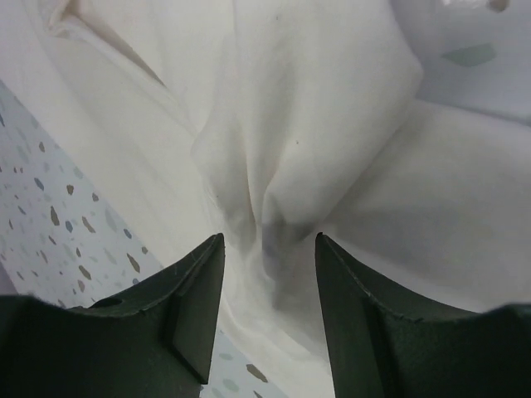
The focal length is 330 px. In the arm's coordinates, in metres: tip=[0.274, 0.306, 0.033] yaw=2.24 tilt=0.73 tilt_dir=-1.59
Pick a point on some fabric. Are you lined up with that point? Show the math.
Fabric: at (259, 122)
Where the gripper would land, going straight down: (280, 234)
Error right in the picture ≈ -0.014 m
Error up in the picture ≈ 0.051 m
Picture right, in the arm's axes = (cos(yaw), sin(yaw)) = (cos(2.24), sin(2.24)) = (-0.620, 0.784)
Picture up, in the arm's axes = (-sin(yaw), cos(yaw)) = (-0.784, -0.620)
Move = error right · picture right + error up · picture up = -0.014 · (-0.620, 0.784) + 0.051 · (-0.784, -0.620) = (-0.031, -0.043) m
Target = tip + move = (0.274, 0.306) + (-0.031, -0.043) = (0.243, 0.263) m
Length of the move = √((-0.031)² + (-0.043)²) = 0.053 m
Lined up (within 0.02 m)? 0.053 ≥ 0.02, so no
